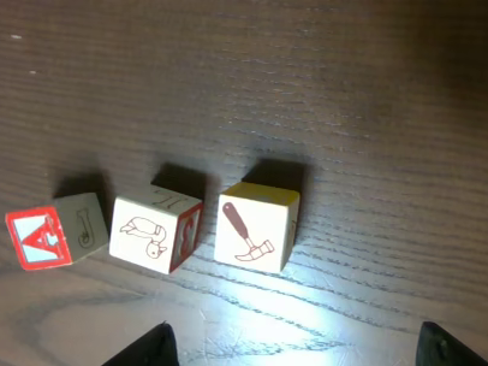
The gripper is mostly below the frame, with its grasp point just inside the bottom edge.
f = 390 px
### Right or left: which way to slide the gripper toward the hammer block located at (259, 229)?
From what I can see, left.

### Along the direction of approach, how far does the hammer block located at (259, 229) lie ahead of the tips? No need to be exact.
The hammer block located at (259, 229): 0.07 metres.

